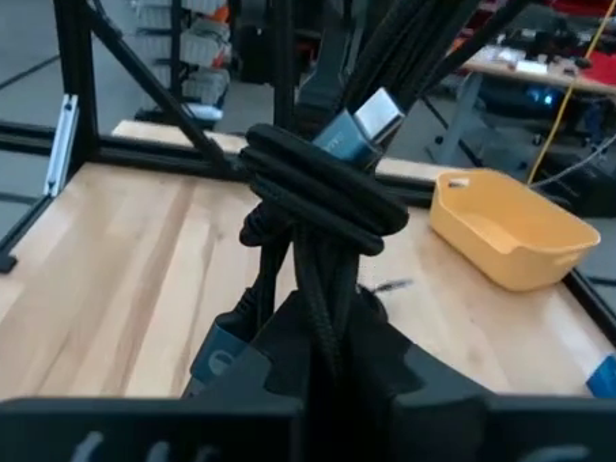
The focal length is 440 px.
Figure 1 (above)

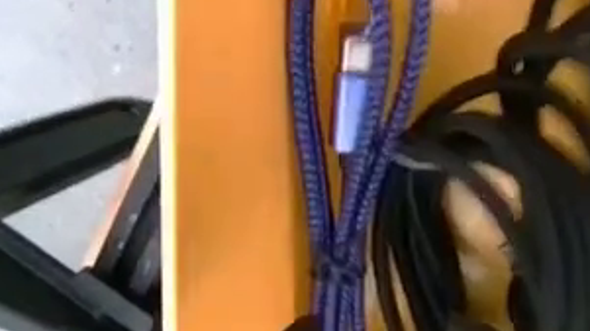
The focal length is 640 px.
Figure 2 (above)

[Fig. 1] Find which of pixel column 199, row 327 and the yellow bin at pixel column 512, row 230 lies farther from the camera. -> The yellow bin at pixel column 512, row 230.
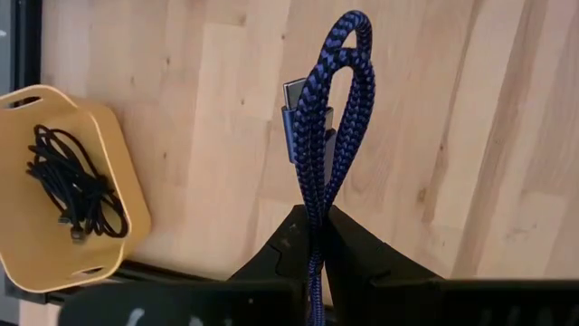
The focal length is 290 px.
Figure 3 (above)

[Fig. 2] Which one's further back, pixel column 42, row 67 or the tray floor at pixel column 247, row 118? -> Pixel column 42, row 67.
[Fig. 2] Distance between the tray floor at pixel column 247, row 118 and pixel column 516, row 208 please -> Around 0.059 metres.
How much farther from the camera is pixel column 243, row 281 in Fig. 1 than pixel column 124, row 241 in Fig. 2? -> 0.301 metres.
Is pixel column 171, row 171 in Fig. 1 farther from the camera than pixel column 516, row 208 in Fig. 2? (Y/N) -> Y.
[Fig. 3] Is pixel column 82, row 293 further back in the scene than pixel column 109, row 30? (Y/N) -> N.
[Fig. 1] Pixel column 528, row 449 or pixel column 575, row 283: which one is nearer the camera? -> Pixel column 528, row 449.
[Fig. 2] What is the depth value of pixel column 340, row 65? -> Around 0.144 metres.
